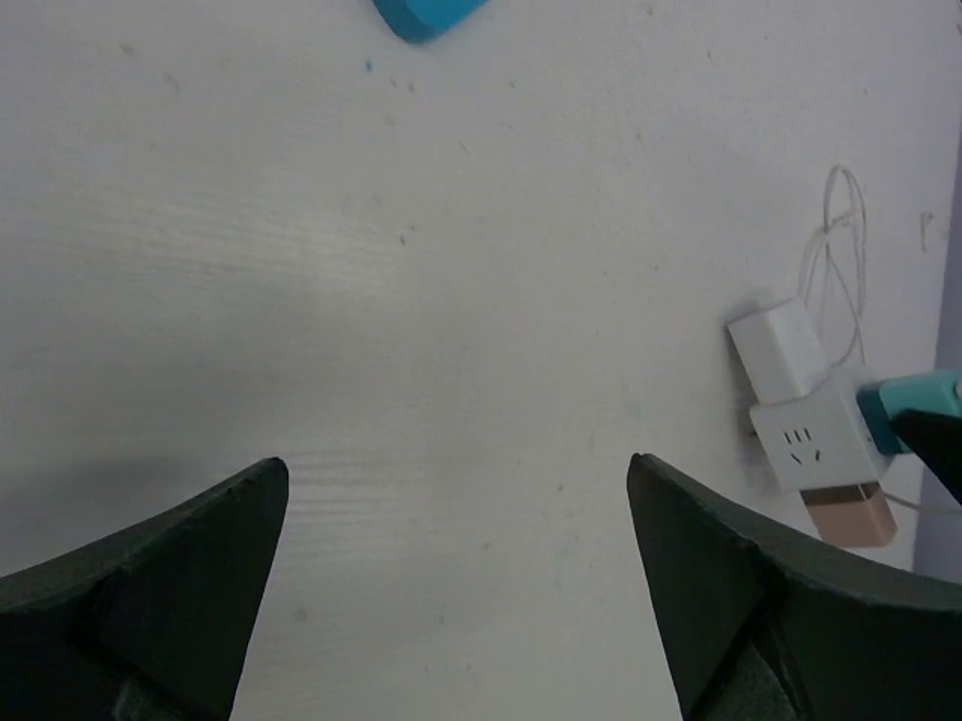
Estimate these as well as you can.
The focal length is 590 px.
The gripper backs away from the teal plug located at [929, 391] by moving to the left.
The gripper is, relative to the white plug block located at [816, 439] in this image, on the left.
